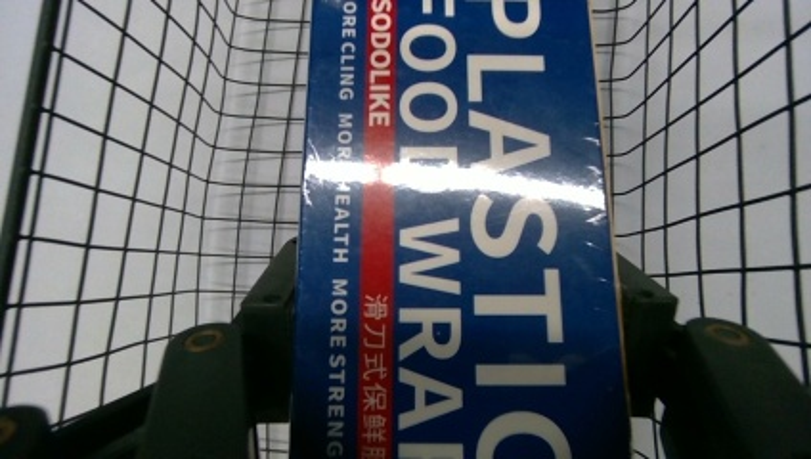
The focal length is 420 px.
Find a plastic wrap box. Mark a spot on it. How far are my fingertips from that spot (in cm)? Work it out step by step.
Where the fingertips would meet: at (437, 253), depth ≈ 11.2 cm
Plastic wrap box: at (450, 192), depth ≈ 5.9 cm
Ahead = object depth − fingertip depth = 5.9 − 11.2 = -5.3 cm
Right of the fingertips ≈ -0.2 cm
Down from the fingertips ≈ -1.2 cm
Total distance = √(ahead² + right² + down²) = √((-5.3)² + (-0.2)² + (-1.2)²) = 5.4 cm
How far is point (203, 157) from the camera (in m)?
0.16
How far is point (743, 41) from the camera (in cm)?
13.8
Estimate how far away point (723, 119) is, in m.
0.14
